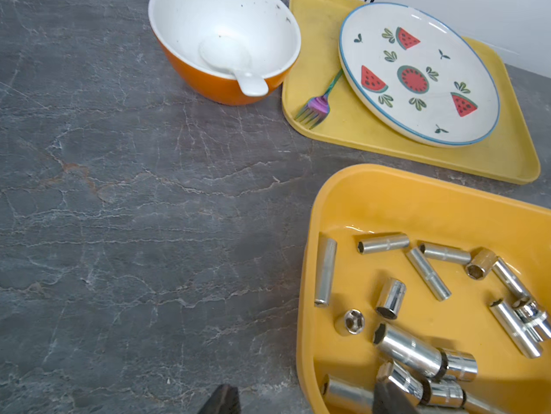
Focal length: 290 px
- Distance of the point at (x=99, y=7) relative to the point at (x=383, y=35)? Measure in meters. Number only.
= 0.306
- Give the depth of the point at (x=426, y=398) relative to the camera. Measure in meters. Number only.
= 0.184
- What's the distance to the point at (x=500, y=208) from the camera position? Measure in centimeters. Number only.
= 21.1
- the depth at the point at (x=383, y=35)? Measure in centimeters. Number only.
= 36.5
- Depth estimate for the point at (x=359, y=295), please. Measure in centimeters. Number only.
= 21.9
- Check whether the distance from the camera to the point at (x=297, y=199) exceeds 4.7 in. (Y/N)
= Y
